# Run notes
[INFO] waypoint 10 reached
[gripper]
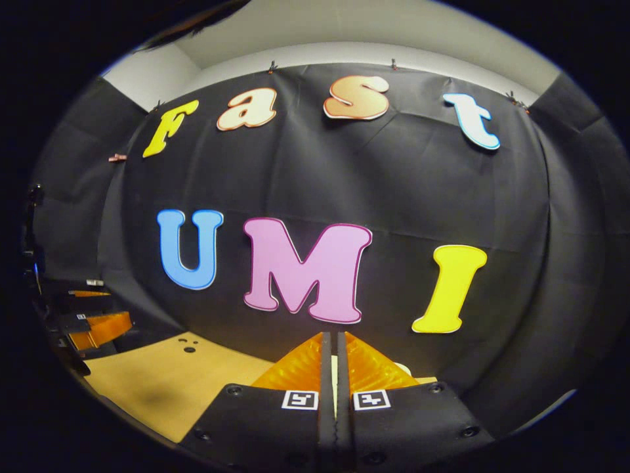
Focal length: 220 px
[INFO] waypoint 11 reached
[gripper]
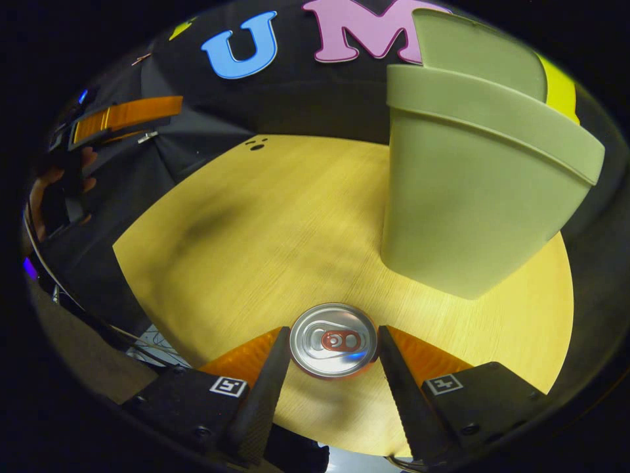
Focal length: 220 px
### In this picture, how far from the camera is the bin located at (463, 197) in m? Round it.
Looks like 0.13 m.

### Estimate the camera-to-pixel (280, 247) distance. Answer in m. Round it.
I'd estimate 0.33 m.

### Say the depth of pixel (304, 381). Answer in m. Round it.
The camera is 0.18 m from pixel (304, 381).

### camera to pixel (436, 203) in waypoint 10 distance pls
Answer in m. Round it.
Its depth is about 0.44 m.

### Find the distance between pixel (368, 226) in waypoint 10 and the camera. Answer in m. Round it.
Looks like 0.49 m.

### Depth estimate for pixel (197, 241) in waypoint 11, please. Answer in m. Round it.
0.37 m or so.

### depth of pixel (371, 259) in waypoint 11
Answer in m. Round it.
It's about 0.28 m away.

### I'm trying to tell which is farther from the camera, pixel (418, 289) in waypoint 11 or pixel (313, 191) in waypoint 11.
It would be pixel (313, 191) in waypoint 11.

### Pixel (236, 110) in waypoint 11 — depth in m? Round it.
0.62 m.

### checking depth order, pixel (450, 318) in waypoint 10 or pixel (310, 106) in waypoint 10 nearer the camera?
pixel (450, 318) in waypoint 10

